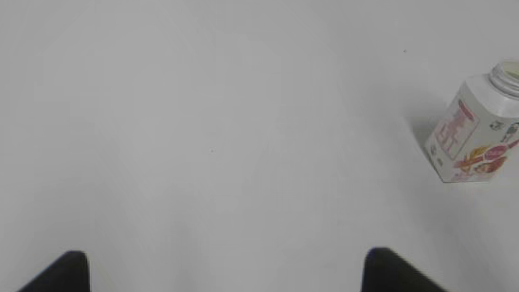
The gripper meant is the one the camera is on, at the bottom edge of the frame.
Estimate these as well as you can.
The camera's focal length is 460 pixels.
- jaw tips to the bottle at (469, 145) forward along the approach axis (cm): 24.8
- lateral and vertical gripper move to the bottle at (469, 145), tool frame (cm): right by 19.5, down by 5.6
